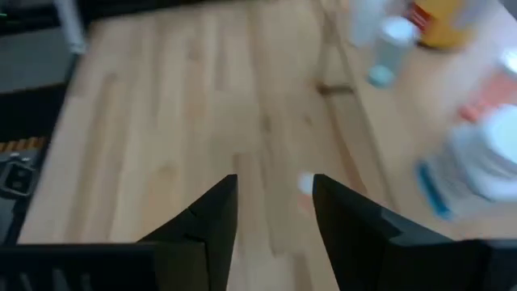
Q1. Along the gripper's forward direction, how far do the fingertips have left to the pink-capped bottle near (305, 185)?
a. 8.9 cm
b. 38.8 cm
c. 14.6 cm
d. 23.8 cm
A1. d

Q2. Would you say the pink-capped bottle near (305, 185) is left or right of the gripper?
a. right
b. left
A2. a

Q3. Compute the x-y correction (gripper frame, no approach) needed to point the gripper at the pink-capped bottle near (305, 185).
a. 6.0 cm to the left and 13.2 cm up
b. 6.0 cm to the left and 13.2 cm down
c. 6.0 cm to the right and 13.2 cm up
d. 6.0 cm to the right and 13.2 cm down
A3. d

